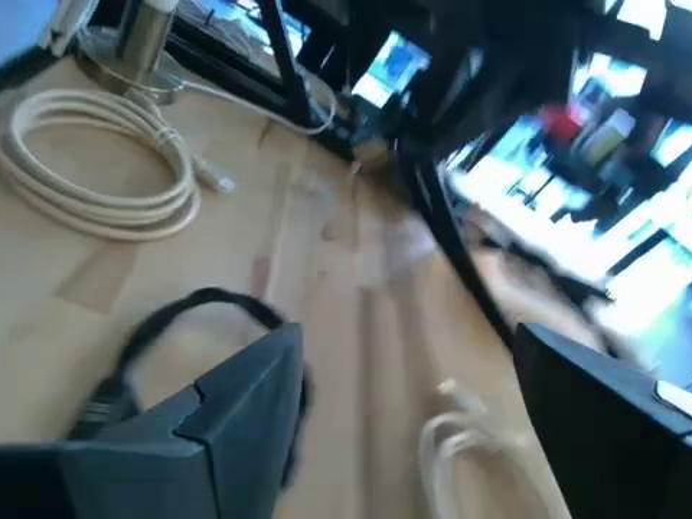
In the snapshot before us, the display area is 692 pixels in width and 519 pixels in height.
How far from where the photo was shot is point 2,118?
0.345 metres

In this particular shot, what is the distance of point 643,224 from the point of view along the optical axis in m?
3.379

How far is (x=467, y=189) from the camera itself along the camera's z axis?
28.64 inches

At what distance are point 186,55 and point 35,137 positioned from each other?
0.784ft

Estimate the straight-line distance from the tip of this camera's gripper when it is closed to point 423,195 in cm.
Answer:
11.6

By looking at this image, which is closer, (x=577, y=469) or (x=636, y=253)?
(x=577, y=469)

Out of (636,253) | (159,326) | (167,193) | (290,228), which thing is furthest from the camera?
(636,253)

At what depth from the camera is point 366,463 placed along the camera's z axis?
0.320 meters

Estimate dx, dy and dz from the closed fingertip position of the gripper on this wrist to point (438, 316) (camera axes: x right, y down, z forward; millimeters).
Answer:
(81, 42, 379)

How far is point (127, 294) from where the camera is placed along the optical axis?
0.308 m

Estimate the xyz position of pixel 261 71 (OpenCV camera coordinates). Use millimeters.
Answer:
(-106, -238, 596)

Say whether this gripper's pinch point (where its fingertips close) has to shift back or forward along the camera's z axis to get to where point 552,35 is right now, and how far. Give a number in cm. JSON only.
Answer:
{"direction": "forward", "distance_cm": 7.3}

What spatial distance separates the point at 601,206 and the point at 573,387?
350.2 cm

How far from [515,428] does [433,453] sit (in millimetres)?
143

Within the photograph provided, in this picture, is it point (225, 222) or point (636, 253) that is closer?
point (225, 222)

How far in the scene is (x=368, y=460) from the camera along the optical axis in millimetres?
323

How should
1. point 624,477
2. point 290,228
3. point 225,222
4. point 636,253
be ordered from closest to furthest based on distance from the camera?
point 624,477, point 225,222, point 290,228, point 636,253

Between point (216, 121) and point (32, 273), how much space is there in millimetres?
271

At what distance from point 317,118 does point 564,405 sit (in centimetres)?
54.3

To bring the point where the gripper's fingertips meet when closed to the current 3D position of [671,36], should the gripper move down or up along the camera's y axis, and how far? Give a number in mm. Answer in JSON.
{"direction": "up", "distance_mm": 101}

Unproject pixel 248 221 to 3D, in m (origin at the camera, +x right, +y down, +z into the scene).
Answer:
(-0.086, -0.034, 0.422)

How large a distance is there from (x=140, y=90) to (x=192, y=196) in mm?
134

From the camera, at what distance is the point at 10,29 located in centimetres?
41.9

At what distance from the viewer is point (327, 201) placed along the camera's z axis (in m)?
0.518

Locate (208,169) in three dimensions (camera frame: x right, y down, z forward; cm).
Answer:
(-12.2, -8.0, 42.3)

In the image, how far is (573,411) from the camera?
7.9 cm

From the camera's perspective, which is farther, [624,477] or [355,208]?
[355,208]
